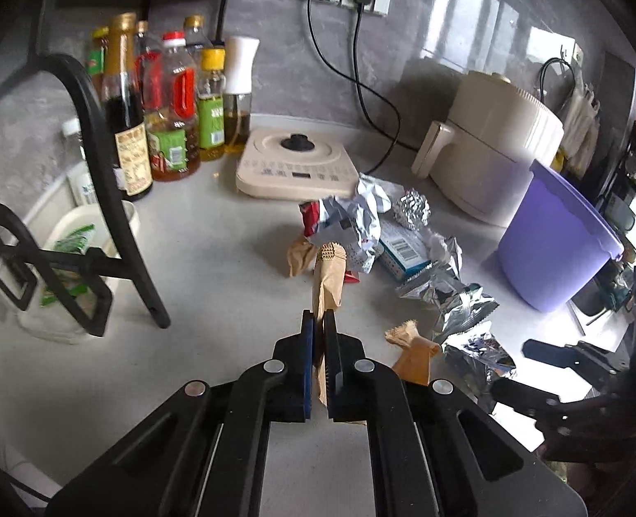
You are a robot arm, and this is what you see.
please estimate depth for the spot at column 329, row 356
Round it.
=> around 3 in
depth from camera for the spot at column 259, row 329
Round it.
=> around 7 in
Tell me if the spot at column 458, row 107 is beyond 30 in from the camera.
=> no
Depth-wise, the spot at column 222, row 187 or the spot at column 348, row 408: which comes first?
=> the spot at column 348, row 408
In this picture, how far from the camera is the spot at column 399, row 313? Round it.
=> around 9 in
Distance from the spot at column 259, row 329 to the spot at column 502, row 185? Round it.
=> around 16 in
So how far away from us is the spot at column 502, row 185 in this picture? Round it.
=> around 13 in
